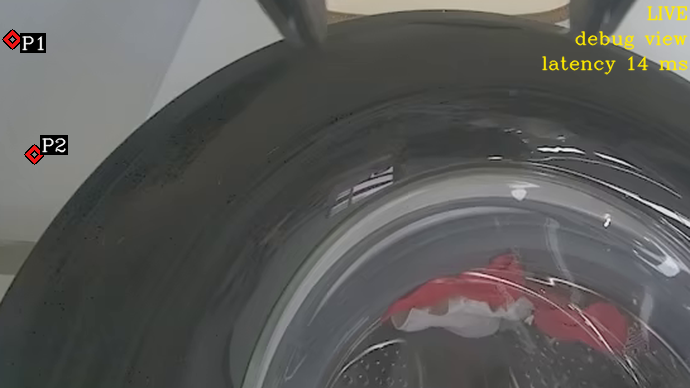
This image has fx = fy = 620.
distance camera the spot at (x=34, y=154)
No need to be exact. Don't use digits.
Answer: One hundred three centimetres.
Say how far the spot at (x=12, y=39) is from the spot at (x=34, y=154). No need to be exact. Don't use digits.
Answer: Twenty-six centimetres.
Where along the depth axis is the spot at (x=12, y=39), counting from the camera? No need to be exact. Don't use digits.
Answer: Eighty-one centimetres.
